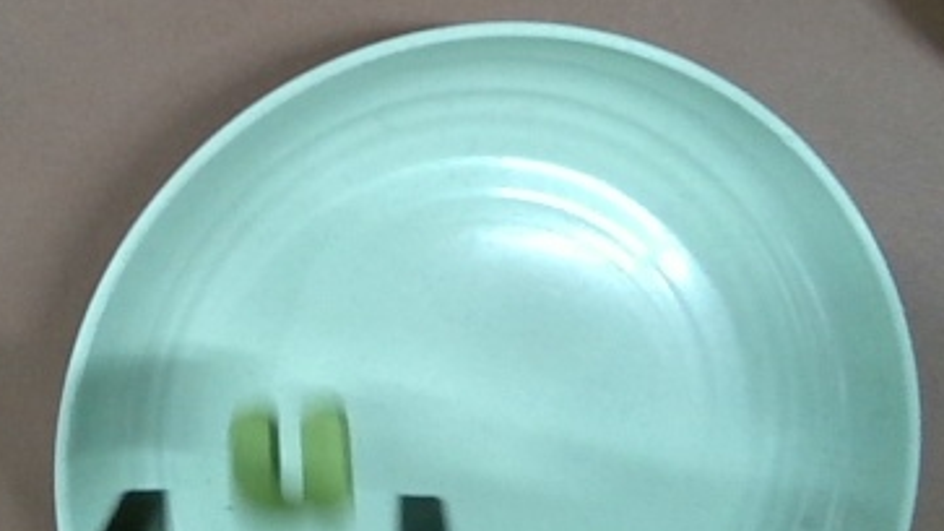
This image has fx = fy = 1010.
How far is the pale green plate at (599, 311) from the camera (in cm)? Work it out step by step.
True span: about 19.3 cm
Edges: (58, 484), (903, 320)
Span in the image = sqrt((903 - 58)^2 + (484 - 320)^2) = 861 px
Distance = focal length * true span / span in the image = 1010 * 19.3 / 861 = 22.6 cm
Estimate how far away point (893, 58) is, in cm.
25.6
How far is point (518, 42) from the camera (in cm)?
21.7
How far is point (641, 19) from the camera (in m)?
0.247
